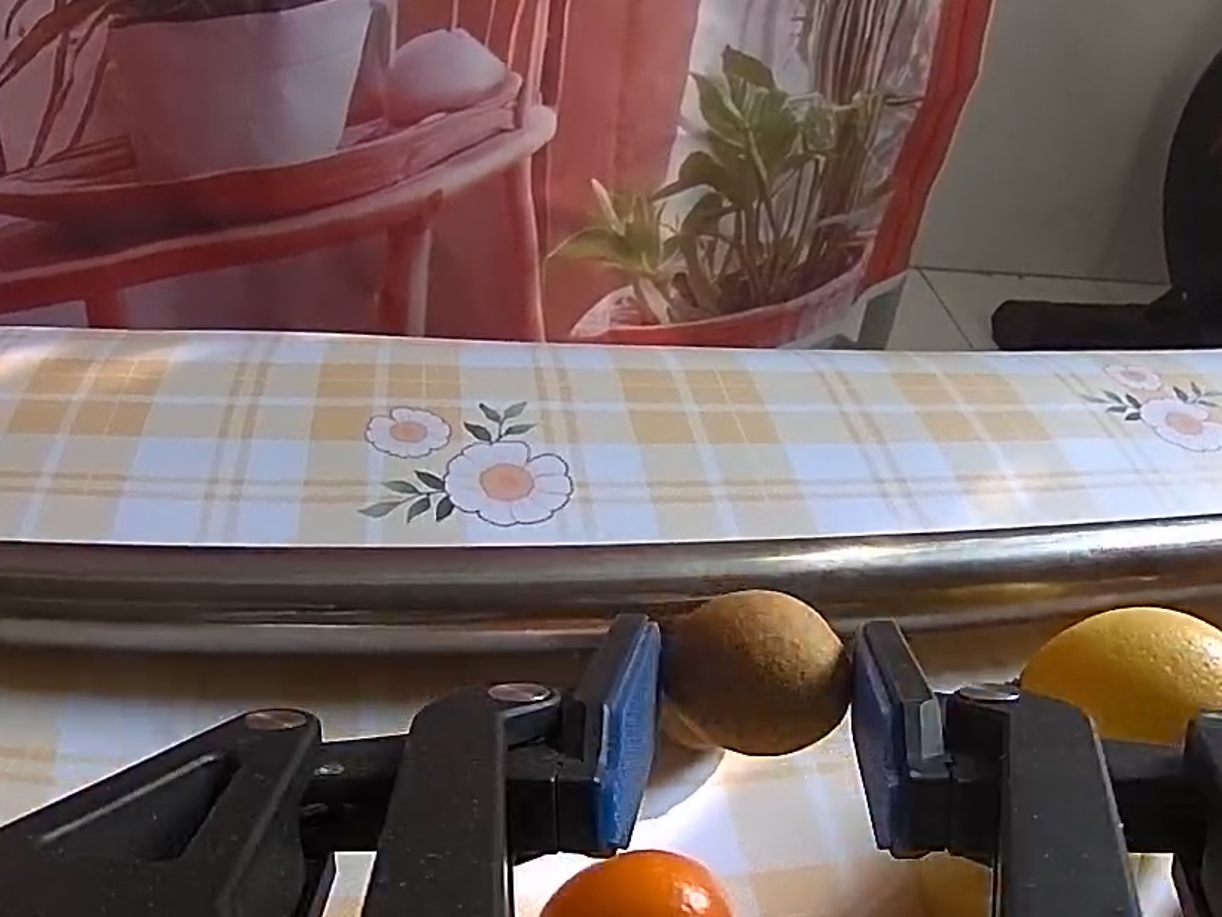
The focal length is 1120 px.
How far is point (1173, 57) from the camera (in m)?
1.425
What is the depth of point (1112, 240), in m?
1.560
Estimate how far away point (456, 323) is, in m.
0.674
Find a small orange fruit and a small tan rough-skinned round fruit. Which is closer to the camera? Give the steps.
Small orange fruit: at (640, 899), depth ≈ 18.9 cm
Small tan rough-skinned round fruit: at (756, 672), depth ≈ 14.5 cm
Depths: 14.5 < 18.9
Closer: small tan rough-skinned round fruit
